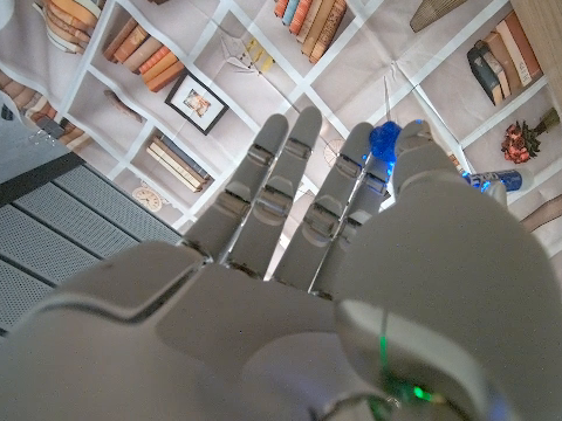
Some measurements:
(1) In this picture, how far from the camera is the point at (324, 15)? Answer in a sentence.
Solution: Relative to the camera, the point at (324, 15) sits at a depth of 48.8 centimeters.
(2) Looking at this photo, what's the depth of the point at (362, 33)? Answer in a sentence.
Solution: The range from the camera to the point at (362, 33) is 48.7 centimeters.
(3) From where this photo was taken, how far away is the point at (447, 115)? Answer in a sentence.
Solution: From where the picture was taken, the point at (447, 115) is about 52.1 centimeters away.
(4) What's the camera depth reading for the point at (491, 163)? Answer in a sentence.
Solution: The camera sees the point at (491, 163) at a depth of 54.8 centimeters.
